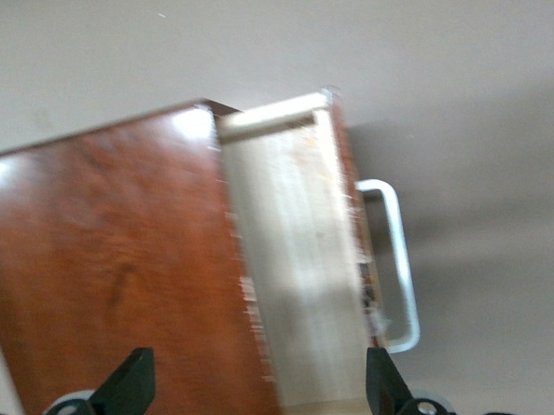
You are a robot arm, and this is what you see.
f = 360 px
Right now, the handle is 0.38 metres from the gripper tips.
